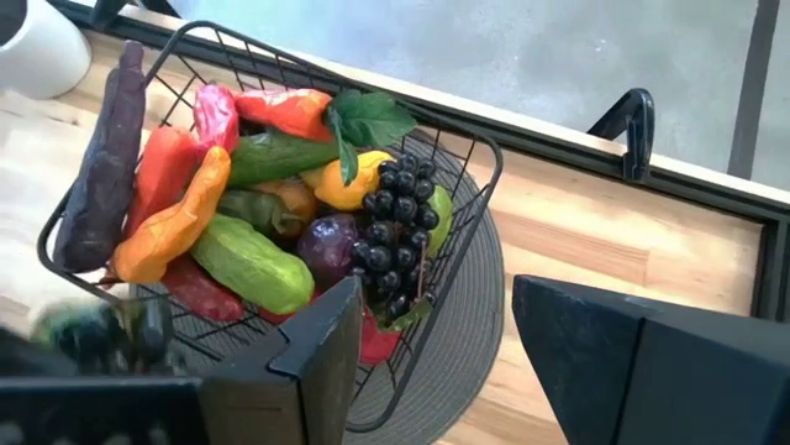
Seen from the camera, which direction should I sweep my arm to get from the dark purple eggplant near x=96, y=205 over to the red pepper near x=289, y=110: left or right?
Answer:
Right
A puck slides from the dark purple eggplant horizontally toward the left border of the image. Will it go over the image's central vertical line?
Answer:
No
Would a gripper nudging the cucumber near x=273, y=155 straight to the image's vertical midline push it right or left?
Answer:
Right
From which side should air be blown at the cucumber to move it toward the photo's middle, right or left?
Answer:
Left
In a top-to-bottom list of what's in the photo, would the dark purple eggplant be placed ahead of the red pepper near x=289, y=110?
Answer:
No
